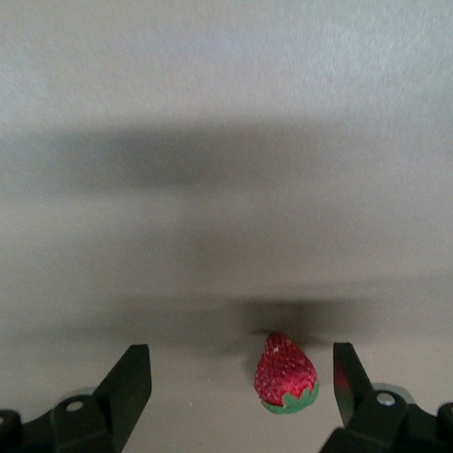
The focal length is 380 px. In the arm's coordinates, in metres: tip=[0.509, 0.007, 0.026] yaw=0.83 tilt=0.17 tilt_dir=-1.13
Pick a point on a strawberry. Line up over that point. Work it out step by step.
Strawberry: pixel (287, 385)
Spot straight below the gripper: (247, 327)
Gap right in the picture ≈ 0.021 m
Gap up in the picture ≈ -0.009 m
Picture right, in the arm's axes = (cos(yaw), sin(yaw)) = (cos(0.83), sin(0.83)) = (0.675, 0.738)
Picture up, in the arm's axes = (-sin(yaw), cos(yaw)) = (-0.738, 0.675)
Move = gap right × picture right + gap up × picture up = 0.021 × (0.675, 0.738) + (-0.009) × (-0.738, 0.675) = (0.021, 0.009) m
Goal = tip + move = (0.509, 0.007) + (0.021, 0.009) = (0.530, 0.016) m
Distance to move = √(0.021² + 0.009²) = 0.023 m
Lined up before moving (within 0.02 m)? 0.023 ≥ 0.02, so no
